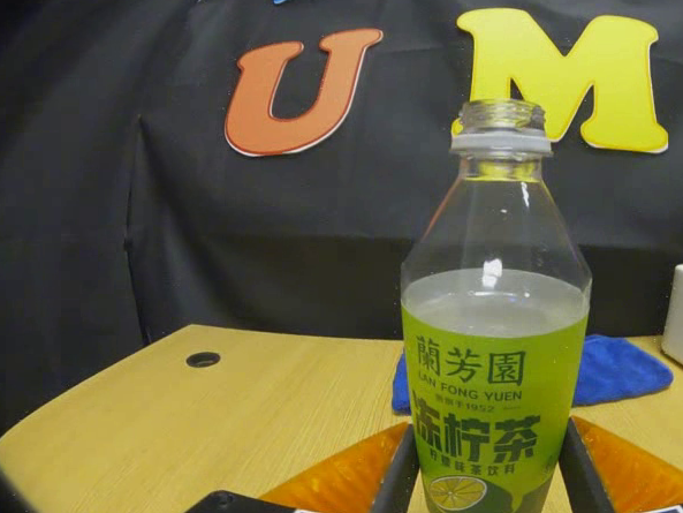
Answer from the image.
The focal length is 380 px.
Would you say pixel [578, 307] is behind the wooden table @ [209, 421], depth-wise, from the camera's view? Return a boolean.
false
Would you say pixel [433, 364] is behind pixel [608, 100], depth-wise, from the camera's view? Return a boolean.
false
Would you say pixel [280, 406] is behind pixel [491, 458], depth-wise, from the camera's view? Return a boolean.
true
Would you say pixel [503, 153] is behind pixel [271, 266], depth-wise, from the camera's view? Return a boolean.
false
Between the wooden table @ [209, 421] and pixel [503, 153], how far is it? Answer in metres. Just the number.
0.360
